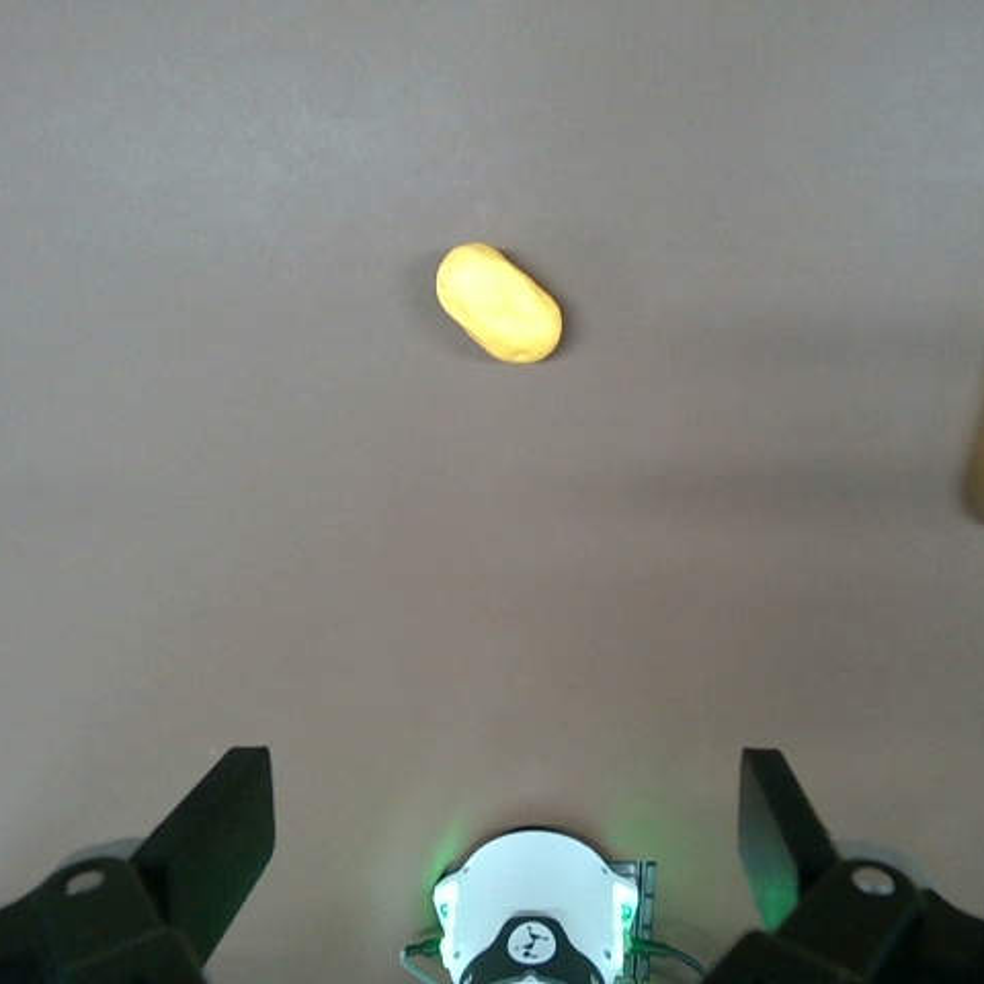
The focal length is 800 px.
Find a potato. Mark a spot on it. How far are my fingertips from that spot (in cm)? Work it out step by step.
Where the fingertips would meet: pixel (507, 800), depth ≈ 16.4 cm
Potato: pixel (501, 306), depth ≈ 50.0 cm
Ahead = object depth - fingertip depth = 50.0 - 16.4 = 33.6 cm
Right of the fingertips ≈ -2.5 cm
Down from the fingertips ≈ -18.4 cm
Distance = √(ahead² + right² + down²) = √(33.6² + (-2.5)² + (-18.4)²) = 38.4 cm
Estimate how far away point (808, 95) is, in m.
0.51
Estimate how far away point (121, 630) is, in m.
0.64
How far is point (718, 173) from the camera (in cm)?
52.3
